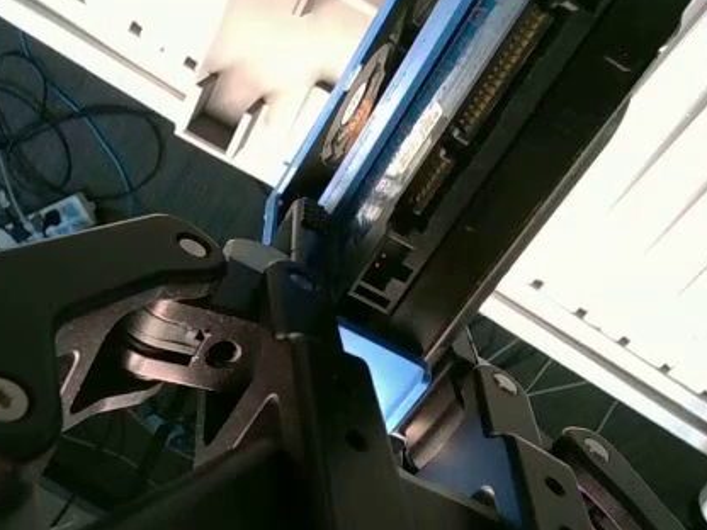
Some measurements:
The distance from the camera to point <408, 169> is 5.2 inches.
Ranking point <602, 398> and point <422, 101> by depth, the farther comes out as point <602, 398>.
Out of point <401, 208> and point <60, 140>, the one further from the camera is point <60, 140>.
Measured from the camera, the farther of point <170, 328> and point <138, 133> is point <138, 133>.
